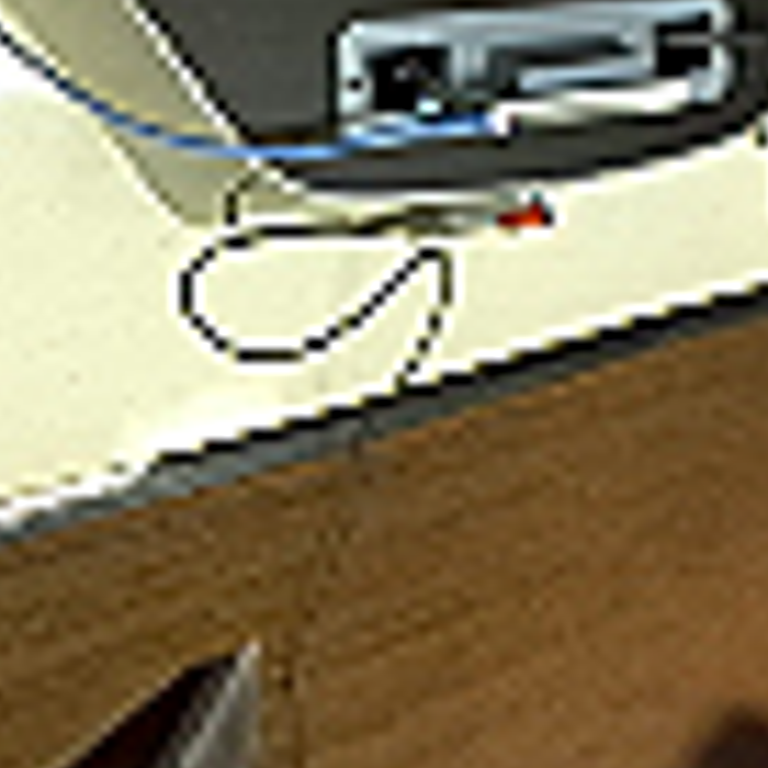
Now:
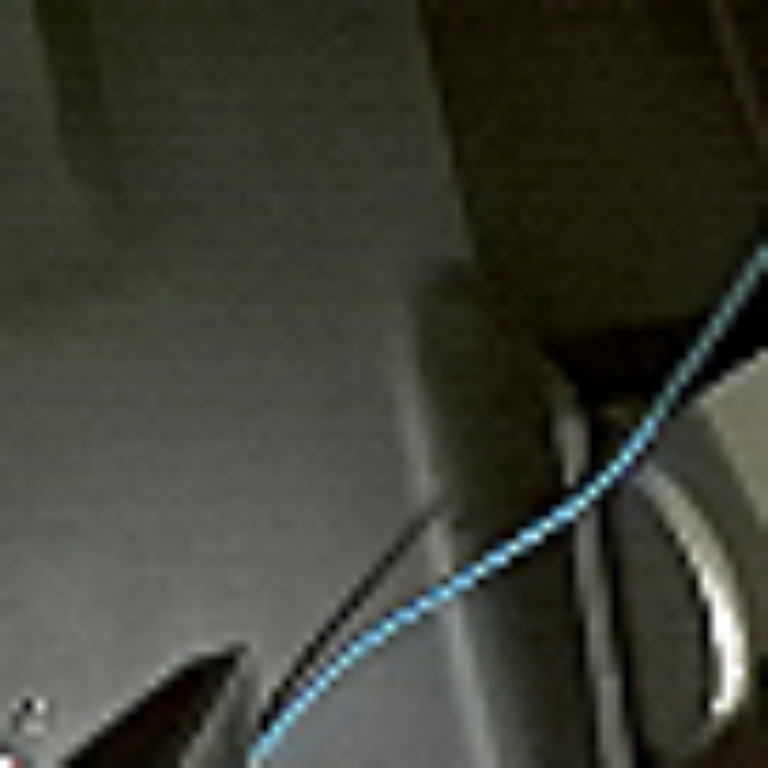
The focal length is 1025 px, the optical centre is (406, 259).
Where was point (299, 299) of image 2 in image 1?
out of view
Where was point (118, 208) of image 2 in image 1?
out of view
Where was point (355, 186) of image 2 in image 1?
out of view
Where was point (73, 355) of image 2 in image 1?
out of view
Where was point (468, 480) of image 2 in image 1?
out of view
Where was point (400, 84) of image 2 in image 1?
out of view
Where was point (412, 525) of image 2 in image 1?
out of view
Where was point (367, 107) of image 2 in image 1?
out of view
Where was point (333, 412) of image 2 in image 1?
out of view
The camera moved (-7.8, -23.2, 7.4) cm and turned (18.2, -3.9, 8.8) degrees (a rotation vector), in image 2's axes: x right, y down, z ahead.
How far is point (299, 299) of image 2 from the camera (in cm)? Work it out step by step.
Match in image 1: out of view, so can't triangulate
Depth: about 34.7 cm
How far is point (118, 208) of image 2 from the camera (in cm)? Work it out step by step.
Match in image 1: out of view, so can't triangulate
Depth: about 33.2 cm
